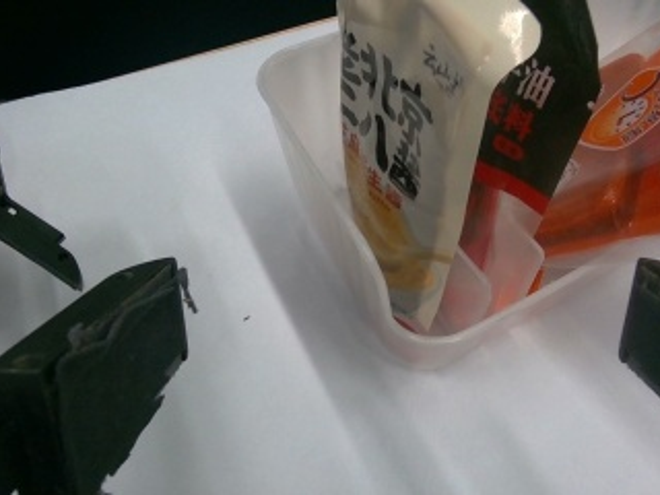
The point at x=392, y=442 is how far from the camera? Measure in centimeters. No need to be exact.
~19 cm
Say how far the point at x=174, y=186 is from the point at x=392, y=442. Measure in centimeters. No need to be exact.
~20 cm
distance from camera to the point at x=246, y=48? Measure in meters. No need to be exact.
~0.38 m
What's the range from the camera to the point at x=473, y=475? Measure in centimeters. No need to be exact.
~18 cm
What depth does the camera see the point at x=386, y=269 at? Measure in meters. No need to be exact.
~0.17 m
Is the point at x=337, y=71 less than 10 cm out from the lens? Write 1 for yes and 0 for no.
0
